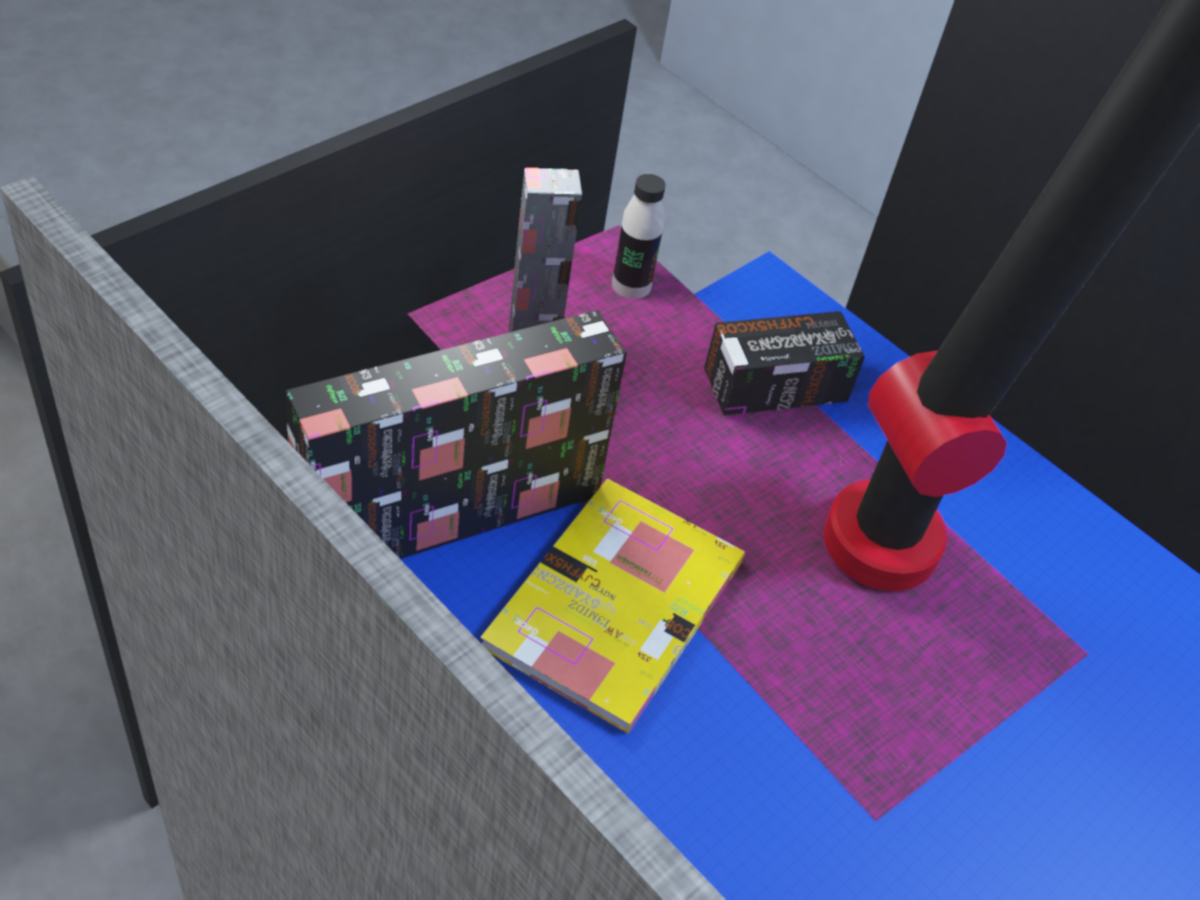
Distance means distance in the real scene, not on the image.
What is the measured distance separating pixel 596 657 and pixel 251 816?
0.300 metres

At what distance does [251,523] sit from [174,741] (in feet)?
1.679

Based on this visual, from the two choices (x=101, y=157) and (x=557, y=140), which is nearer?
(x=557, y=140)

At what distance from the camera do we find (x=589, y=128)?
1.590m

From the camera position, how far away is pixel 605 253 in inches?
58.44

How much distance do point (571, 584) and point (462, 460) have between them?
14.8 cm

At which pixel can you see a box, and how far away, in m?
[544, 246], 1.262 m

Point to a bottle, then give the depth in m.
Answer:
(640, 238), 1.381 m

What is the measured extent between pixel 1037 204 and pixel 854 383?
39.5cm

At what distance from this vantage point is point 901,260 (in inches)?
67.27

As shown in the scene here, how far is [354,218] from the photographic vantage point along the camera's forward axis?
1.401 metres

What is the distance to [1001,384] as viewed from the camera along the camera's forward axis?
1.065 metres

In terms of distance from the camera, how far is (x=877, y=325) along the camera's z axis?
1.792 m

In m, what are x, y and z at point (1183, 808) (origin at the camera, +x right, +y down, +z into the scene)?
(0.480, 0.295, 1.121)

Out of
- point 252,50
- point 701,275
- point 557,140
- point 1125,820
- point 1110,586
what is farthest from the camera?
point 252,50

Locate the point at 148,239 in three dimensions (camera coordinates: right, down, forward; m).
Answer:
(-0.405, -0.189, 1.224)

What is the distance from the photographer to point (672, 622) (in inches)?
45.65

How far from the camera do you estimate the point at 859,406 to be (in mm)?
1380

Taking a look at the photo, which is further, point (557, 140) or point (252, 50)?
point (252, 50)
